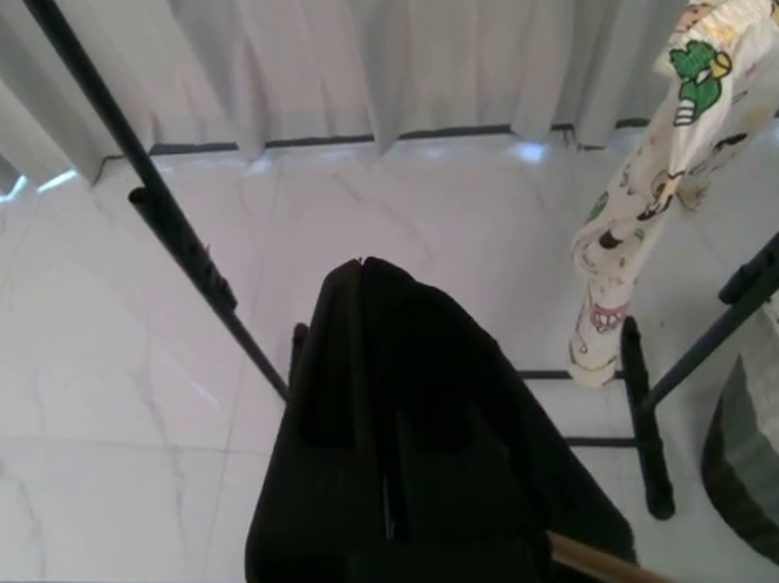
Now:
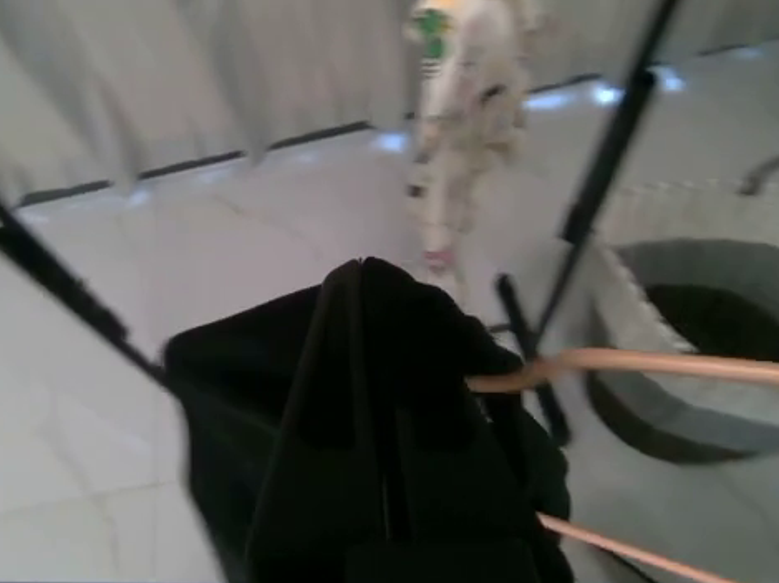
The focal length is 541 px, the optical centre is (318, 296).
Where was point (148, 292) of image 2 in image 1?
[254, 261]
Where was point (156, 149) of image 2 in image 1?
[288, 121]
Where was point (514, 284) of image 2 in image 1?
[639, 329]
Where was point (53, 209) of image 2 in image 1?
[180, 162]
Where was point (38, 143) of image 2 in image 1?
[179, 98]
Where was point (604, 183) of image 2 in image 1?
out of view
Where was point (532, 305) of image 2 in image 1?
[660, 360]
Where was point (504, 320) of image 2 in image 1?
[620, 367]
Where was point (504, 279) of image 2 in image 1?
[630, 322]
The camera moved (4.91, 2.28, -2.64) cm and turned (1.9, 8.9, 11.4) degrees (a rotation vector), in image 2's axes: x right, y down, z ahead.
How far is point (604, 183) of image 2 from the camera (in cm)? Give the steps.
In image 1: out of view, so can't triangulate
Estimated depth: about 69.7 cm
